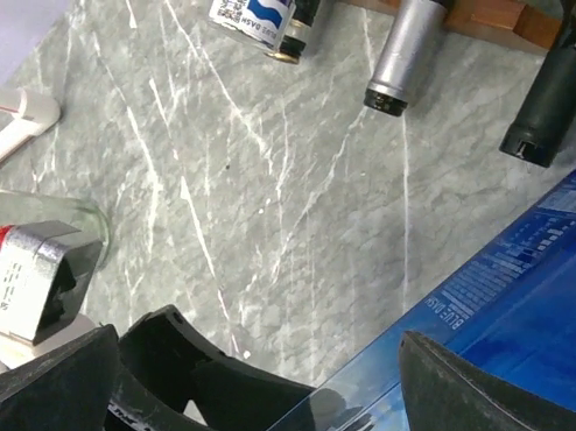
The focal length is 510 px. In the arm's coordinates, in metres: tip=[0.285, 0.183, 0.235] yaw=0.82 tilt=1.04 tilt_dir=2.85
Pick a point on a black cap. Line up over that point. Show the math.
Black cap: at (380, 101)
Going straight down, the gripper lands at: (475, 309)
Error right in the image ~ -0.046 m
Error up in the image ~ 0.134 m
Image right, in the arm's axes = (cos(yaw), sin(yaw)) = (cos(0.82), sin(0.82)) = (0.682, 0.731)
Image up, in the arm's axes = (-sin(yaw), cos(yaw)) = (-0.731, 0.682)
Move = error right * image right + error up * image up = -0.046 * (0.682, 0.731) + 0.134 * (-0.731, 0.682) = (-0.129, 0.058) m
Goal = tip + move = (0.285, 0.183) + (-0.129, 0.058) = (0.156, 0.241) m
Distance to move = sqrt((-0.129)**2 + 0.058**2) = 0.141 m
Lined up before moving (within 0.02 m)? 0.141 >= 0.02, so no
